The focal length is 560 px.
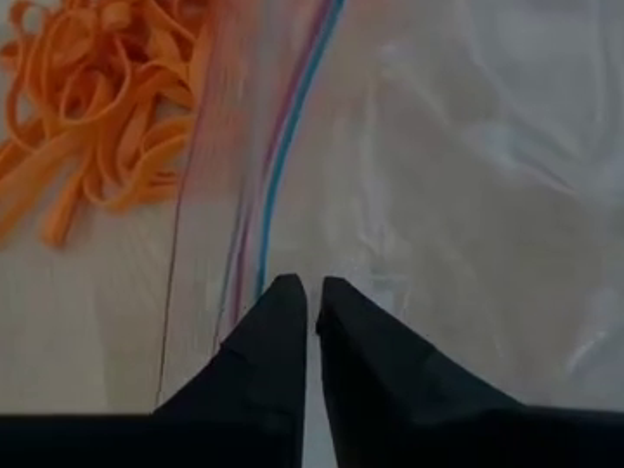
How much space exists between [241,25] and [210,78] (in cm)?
2.6

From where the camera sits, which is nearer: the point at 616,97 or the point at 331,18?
the point at 616,97

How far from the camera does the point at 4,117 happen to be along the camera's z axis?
0.199 m

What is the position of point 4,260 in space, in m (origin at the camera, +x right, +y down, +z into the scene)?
(-0.114, 0.010, 0.197)

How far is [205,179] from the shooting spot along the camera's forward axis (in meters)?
0.195

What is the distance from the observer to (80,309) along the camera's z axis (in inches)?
7.42

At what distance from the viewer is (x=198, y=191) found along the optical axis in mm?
194

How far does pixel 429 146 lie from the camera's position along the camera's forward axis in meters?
0.188

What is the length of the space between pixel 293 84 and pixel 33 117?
99mm

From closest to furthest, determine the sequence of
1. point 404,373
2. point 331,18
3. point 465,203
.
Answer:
1. point 404,373
2. point 465,203
3. point 331,18

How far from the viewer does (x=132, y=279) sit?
189 millimetres

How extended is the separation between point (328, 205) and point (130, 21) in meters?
0.093

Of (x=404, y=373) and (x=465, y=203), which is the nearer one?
(x=404, y=373)

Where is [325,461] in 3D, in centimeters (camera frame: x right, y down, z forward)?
(0.3, 6.6, 16.7)

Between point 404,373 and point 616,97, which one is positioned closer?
point 404,373

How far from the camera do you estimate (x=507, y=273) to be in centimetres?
17.5

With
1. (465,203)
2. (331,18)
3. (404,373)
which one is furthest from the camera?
(331,18)

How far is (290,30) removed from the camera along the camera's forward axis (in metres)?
0.205

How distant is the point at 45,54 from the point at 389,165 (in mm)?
129

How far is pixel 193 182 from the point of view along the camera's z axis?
0.639 feet

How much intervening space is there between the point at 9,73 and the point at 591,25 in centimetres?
21.5

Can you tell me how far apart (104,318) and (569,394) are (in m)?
0.143

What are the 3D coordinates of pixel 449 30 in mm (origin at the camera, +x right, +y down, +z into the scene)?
(47, -71, 198)
